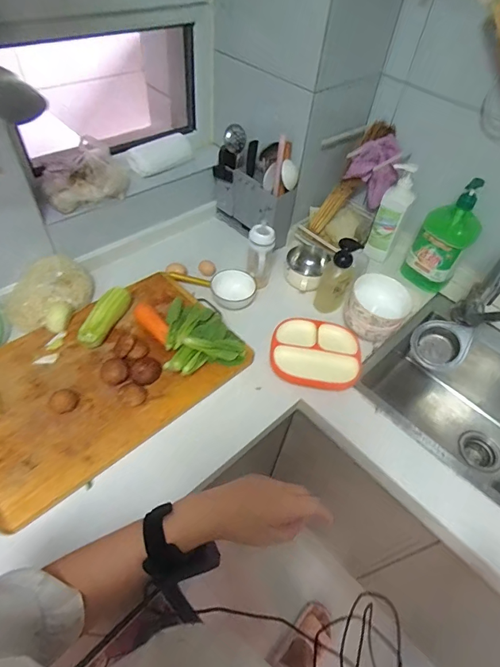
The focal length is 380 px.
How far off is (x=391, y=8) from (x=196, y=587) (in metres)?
1.50

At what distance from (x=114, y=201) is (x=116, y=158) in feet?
0.49

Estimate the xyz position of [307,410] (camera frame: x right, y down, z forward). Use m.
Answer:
(0.125, 0.169, 0.834)

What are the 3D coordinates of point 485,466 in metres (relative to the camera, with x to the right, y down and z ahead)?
(0.636, 0.359, 1.027)

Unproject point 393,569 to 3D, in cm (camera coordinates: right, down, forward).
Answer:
(42.3, 69.3, 111.9)

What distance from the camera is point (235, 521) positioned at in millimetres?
395

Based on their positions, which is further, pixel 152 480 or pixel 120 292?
pixel 120 292

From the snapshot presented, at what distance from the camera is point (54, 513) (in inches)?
25.60

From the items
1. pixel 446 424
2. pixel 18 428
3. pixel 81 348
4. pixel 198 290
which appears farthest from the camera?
pixel 446 424

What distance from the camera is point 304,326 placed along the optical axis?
906 mm

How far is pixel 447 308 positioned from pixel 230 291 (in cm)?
58.7

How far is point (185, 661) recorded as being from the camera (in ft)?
1.37

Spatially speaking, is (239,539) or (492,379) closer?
(239,539)

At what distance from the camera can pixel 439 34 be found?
85.8 cm

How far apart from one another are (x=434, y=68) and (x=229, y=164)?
54.4cm

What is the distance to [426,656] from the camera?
101.6 cm

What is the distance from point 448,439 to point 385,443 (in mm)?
451

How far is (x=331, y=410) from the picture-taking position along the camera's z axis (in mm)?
827

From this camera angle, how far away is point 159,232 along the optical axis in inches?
44.85

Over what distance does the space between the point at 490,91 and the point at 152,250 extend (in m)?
0.93

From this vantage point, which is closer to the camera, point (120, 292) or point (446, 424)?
point (120, 292)

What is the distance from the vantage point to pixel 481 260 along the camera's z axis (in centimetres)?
101.9

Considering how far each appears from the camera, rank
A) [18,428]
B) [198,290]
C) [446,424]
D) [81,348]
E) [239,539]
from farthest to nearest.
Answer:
[446,424], [198,290], [81,348], [18,428], [239,539]
